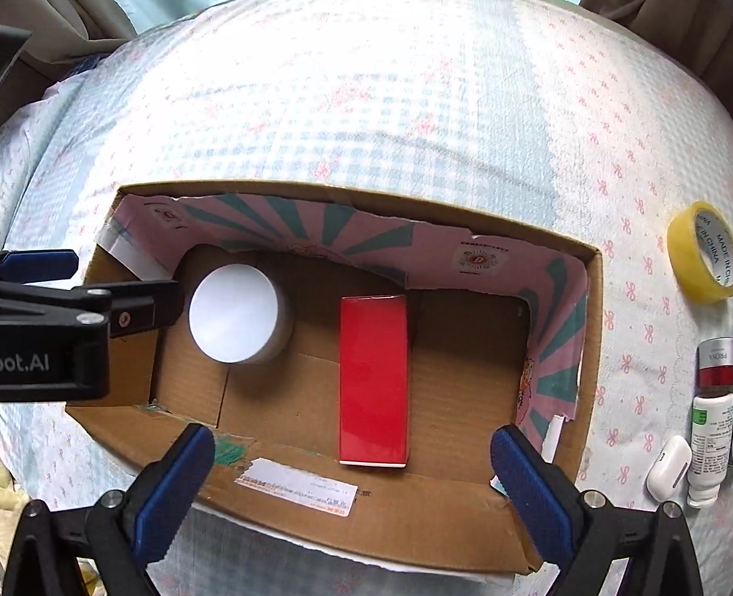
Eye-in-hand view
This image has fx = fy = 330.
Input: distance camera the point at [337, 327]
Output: Approximately 238 mm.
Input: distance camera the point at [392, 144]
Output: Approximately 267 mm.
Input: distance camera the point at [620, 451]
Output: Approximately 185 mm.
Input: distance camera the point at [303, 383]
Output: Approximately 233 mm.
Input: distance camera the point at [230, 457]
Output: Approximately 170 mm.
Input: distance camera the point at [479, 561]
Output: Approximately 110 mm.
